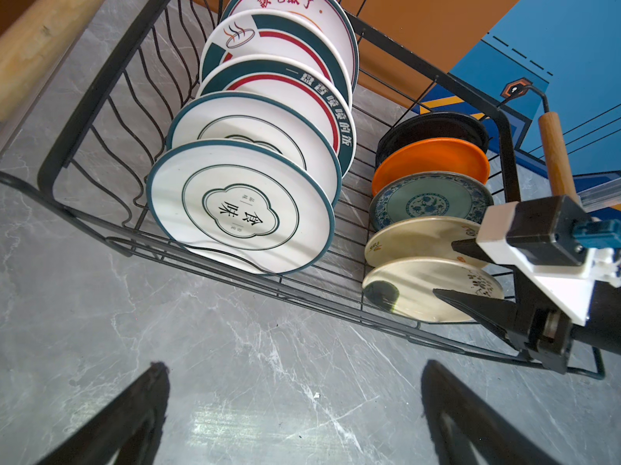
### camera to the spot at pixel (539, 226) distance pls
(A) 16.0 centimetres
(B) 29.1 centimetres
(A) 16.0 centimetres

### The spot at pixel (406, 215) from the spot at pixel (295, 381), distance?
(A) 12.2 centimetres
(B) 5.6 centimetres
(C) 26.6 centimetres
(C) 26.6 centimetres

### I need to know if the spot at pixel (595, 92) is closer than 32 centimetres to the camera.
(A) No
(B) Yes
(A) No

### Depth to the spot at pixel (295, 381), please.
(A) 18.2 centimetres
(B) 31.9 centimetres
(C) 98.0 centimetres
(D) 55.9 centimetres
(B) 31.9 centimetres

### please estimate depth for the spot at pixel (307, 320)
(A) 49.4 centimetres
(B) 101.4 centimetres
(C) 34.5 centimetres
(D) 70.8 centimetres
(C) 34.5 centimetres

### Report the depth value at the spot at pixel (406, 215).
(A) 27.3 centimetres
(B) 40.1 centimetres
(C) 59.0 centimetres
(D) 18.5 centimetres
(B) 40.1 centimetres

